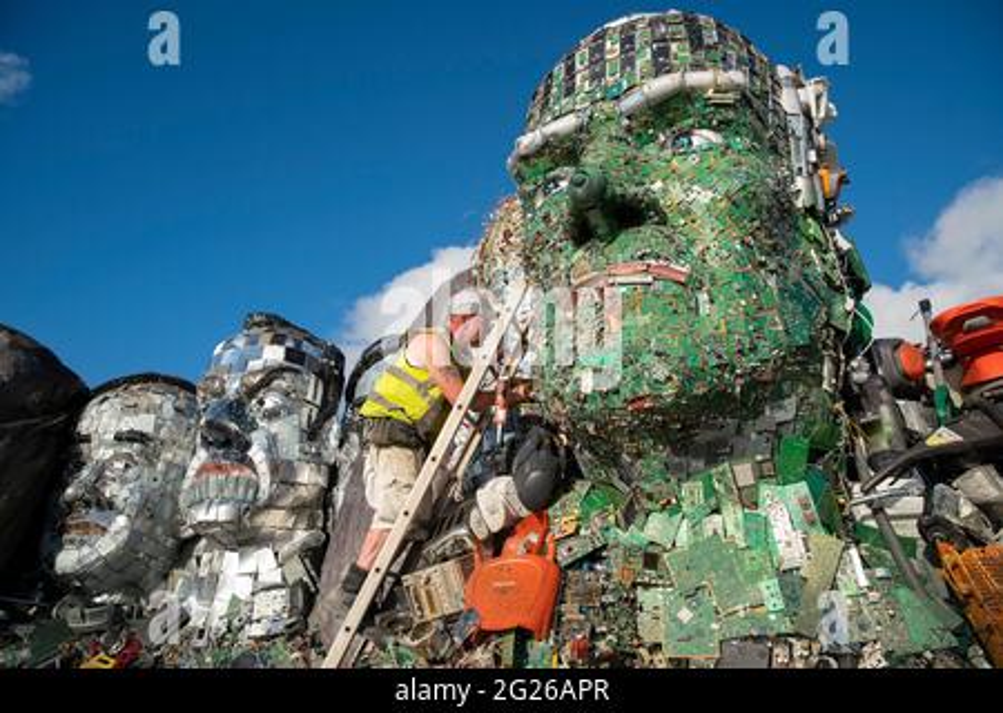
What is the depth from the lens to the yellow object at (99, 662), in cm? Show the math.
Edges: (80, 664), (118, 664)
Actual span parallel to the image plane ≈ 27.2 cm
Apparent span = 118 − 80 = 38 px
Focal length ≈ 850 px
Depth = focal length × actual span / apparent span = 850 × 27.2 / 38 = 608.4 cm
